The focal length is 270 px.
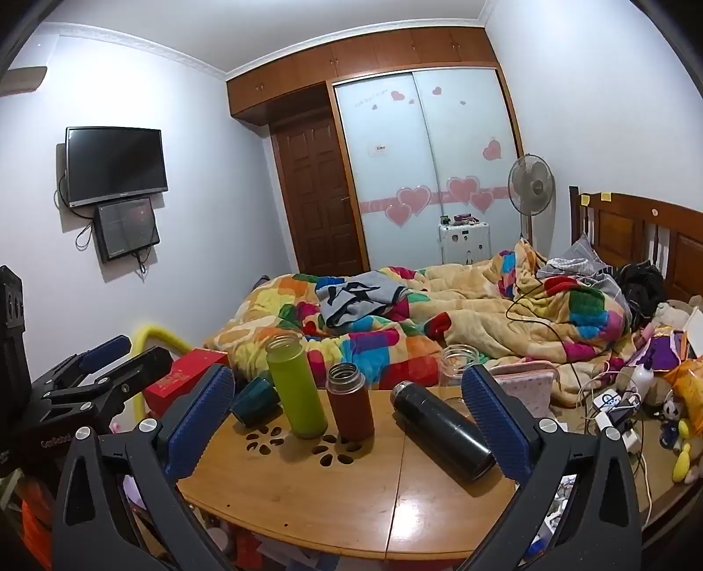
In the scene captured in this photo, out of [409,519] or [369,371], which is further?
[369,371]

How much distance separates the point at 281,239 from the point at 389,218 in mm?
1379

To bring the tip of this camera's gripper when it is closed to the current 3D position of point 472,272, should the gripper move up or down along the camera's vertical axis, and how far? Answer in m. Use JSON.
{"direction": "up", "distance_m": 0.120}

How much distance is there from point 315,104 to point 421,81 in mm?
1175

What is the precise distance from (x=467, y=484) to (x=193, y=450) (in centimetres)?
35.3

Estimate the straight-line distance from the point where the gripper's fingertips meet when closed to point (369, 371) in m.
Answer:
0.592

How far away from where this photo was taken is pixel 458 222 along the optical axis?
1.796 metres

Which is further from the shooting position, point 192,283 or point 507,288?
point 192,283

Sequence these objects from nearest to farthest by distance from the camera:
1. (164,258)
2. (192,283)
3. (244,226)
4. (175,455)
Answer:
(175,455) < (164,258) < (192,283) < (244,226)

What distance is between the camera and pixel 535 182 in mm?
1382

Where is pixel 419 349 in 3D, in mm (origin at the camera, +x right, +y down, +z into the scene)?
(202, 156, 710)

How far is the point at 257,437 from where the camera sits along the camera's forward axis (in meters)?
0.432

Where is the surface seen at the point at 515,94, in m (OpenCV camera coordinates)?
(1.415, -1.639, 1.457)

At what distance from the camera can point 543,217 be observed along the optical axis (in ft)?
5.504

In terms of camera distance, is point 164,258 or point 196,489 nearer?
point 196,489

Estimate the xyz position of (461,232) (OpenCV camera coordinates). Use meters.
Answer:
(0.805, -0.410, 1.727)

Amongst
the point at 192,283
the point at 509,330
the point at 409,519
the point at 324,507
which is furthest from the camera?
the point at 192,283

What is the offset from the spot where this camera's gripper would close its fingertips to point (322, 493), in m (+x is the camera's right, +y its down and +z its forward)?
(-0.032, 0.246, 0.174)

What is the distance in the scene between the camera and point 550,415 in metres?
0.484

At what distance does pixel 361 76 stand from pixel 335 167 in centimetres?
109.8

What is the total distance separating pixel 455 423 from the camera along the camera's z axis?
32.1cm

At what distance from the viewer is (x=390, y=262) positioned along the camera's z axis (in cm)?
240.1

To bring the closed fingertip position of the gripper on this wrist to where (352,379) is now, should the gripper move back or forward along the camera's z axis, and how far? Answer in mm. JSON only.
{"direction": "forward", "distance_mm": 240}

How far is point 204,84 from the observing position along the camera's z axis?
1.652 meters

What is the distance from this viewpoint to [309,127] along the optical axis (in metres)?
2.623

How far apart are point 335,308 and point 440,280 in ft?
1.695

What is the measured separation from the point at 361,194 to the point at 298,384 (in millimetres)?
2119
